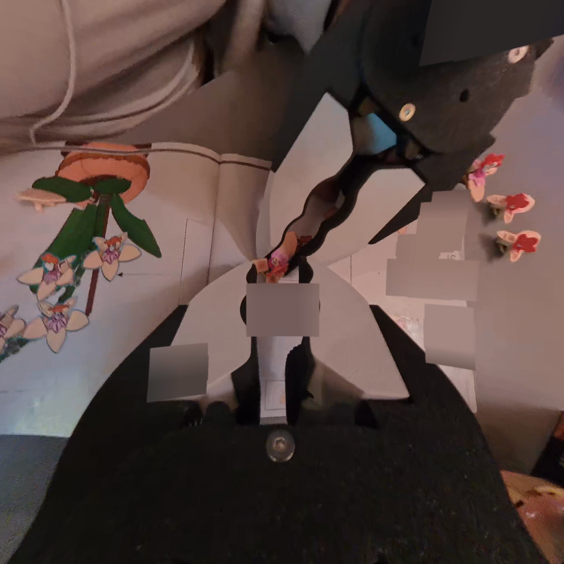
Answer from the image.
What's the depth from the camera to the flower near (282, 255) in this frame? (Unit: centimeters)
15.5cm, roughly.
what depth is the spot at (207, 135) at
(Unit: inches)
6.9in from the camera.
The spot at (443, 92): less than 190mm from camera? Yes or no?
yes
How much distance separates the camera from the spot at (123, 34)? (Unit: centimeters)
12.8cm from the camera.
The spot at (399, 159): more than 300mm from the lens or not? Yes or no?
no
